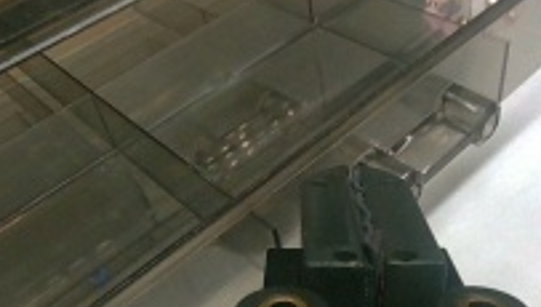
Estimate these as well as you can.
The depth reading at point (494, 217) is 20.3 centimeters.
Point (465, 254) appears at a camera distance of 19.3 centimeters.
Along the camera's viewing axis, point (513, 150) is 22.6 centimeters out.
